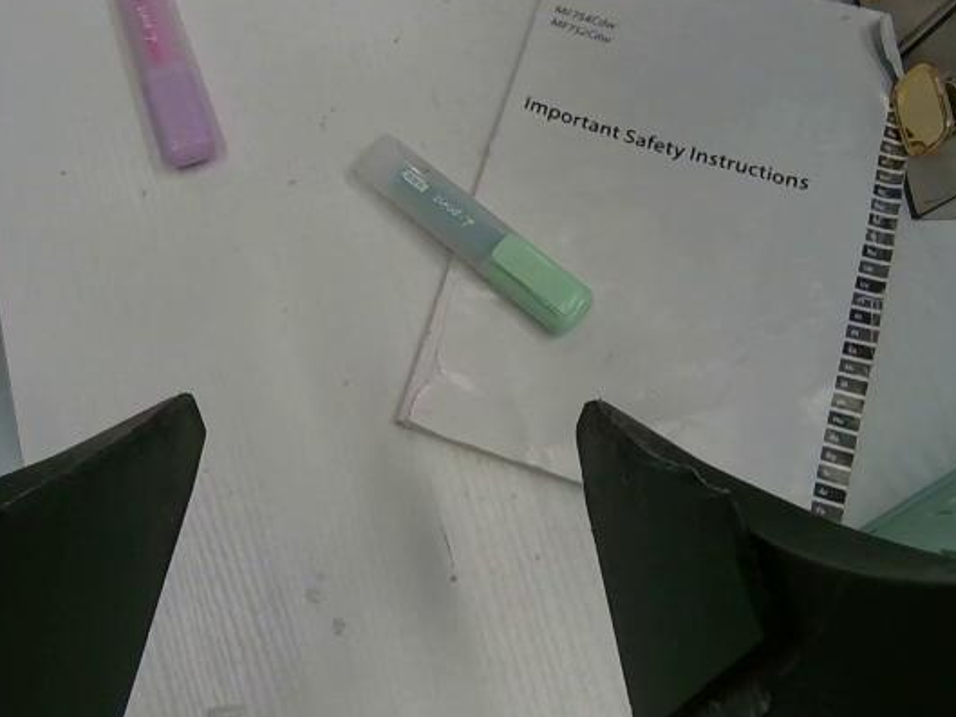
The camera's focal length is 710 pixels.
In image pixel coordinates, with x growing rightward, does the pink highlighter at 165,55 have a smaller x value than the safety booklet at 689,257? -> yes
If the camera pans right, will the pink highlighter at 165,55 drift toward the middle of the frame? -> no
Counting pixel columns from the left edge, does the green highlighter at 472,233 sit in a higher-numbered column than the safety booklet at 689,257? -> no
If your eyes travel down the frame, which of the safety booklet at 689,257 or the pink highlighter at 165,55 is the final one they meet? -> the safety booklet
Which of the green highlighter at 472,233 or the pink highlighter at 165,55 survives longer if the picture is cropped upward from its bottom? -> the pink highlighter
